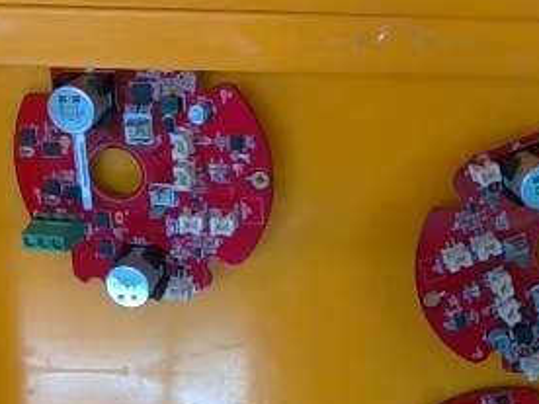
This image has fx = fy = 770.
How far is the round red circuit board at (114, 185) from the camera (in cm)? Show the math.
Physical size ≈ 8.9 cm
Edge pixels: (20, 185), (272, 185)
Size in the image = 272 - 20 = 252 px
Distance from the camera = focal length · physical size / size in the image = 770 · 8.9 / 252 = 27.2 cm
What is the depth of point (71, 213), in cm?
26.9
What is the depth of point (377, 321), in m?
0.290
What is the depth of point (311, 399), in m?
0.302
